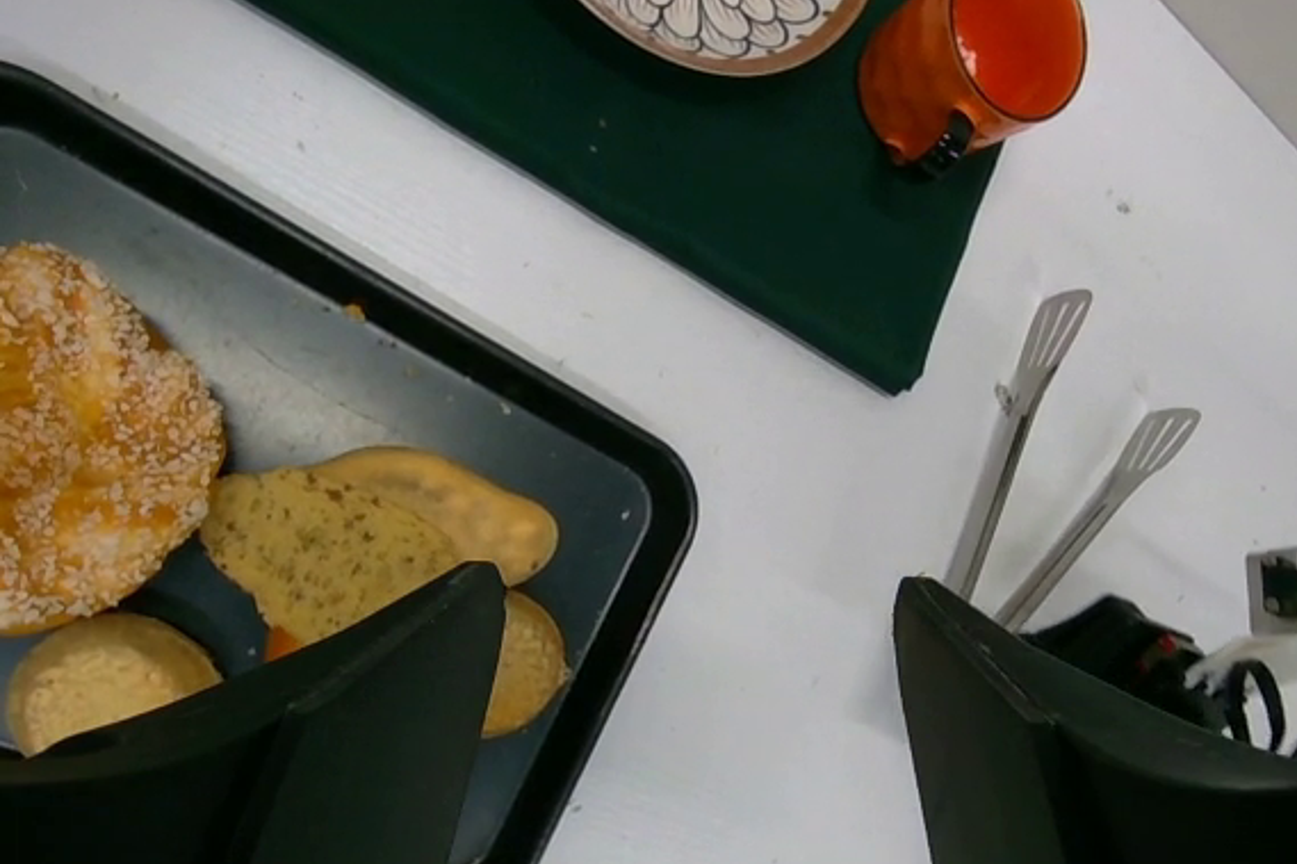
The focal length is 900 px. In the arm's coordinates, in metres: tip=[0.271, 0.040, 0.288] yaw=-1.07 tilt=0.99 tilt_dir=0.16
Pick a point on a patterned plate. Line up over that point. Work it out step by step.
Patterned plate: pixel (716, 1)
Spot straight below the gripper: (451, 538)
Offset right in the image ~ 0.125 m
Offset up in the image ~ 0.263 m
Image right, in the arm's axes = (cos(yaw), sin(yaw)) = (cos(-1.07), sin(-1.07)) = (0.480, -0.877)
Image up, in the arm's axes = (-sin(yaw), cos(yaw)) = (0.877, 0.480)
Move = offset right * image right + offset up * image up = 0.125 * (0.480, -0.877) + 0.263 * (0.877, 0.480) = (0.291, 0.017) m
Target = tip + move = (0.271, 0.040) + (0.291, 0.017) = (0.562, 0.057) m
Length of the move = sqrt(0.291**2 + 0.017**2) = 0.291 m
Already lined up (within 0.02 m)? 0.291 >= 0.02, so no
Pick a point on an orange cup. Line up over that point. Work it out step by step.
Orange cup: pixel (990, 10)
Spot straight below the gripper: (451, 538)
Offset right in the image ~ 0.257 m
Offset up in the image ~ 0.269 m
Image right, in the arm's axes = (cos(yaw), sin(yaw)) = (cos(-1.07), sin(-1.07)) = (0.480, -0.877)
Image up, in the arm's axes = (-sin(yaw), cos(yaw)) = (0.877, 0.480)
Move = offset right * image right + offset up * image up = 0.257 * (0.480, -0.877) + 0.269 * (0.877, 0.480) = (0.359, -0.096) m
Target = tip + move = (0.271, 0.040) + (0.359, -0.096) = (0.630, -0.056) m
Length of the move = sqrt(0.359**2 + (-0.096)**2) = 0.372 m
Already lined up (within 0.02 m)? 0.372 >= 0.02, so no
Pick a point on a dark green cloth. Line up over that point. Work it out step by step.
Dark green cloth: pixel (762, 183)
Spot straight below the gripper: (451, 538)
Offset right in the image ~ 0.155 m
Offset up in the image ~ 0.180 m
Image right, in the arm's axes = (cos(yaw), sin(yaw)) = (cos(-1.07), sin(-1.07)) = (0.480, -0.877)
Image up, in the arm's axes = (-sin(yaw), cos(yaw)) = (0.877, 0.480)
Move = offset right * image right + offset up * image up = 0.155 * (0.480, -0.877) + 0.180 * (0.877, 0.480) = (0.232, -0.050) m
Target = tip + move = (0.271, 0.040) + (0.232, -0.050) = (0.503, -0.010) m
Length of the move = sqrt(0.232**2 + (-0.050)**2) = 0.237 m
Already lined up (within 0.02 m)? 0.237 >= 0.02, so no
